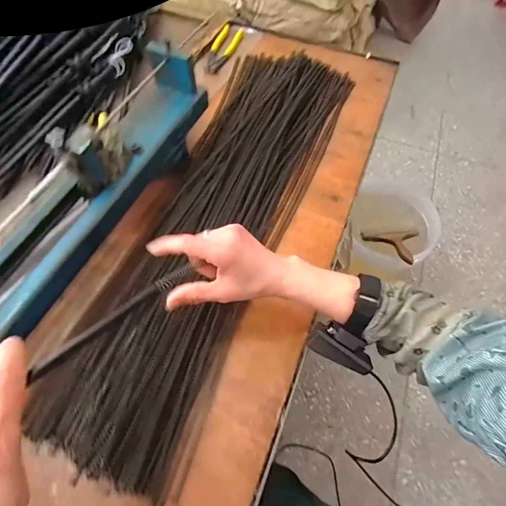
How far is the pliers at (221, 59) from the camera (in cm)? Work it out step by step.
Opposite edges: (239, 28), (209, 74)
Actual size across the view: about 12.2 cm
Size in pixels = sqrt((239 - 209)^2 + (74 - 28)^2) = 55 px
Focal length: about 320 px
Distance = focal length * actual size / size in pixels = 320 * 12.2 / 55 = 71.0 cm
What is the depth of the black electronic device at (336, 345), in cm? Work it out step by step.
Opposite edges: (310, 332), (373, 366)
Actual size across the view: about 8.0 cm
Size in pixels = sqrt((373 - 310)^2 + (366 - 332)^2) = 72 px
Distance = focal length * actual size / size in pixels = 320 * 8.0 / 72 = 35.6 cm
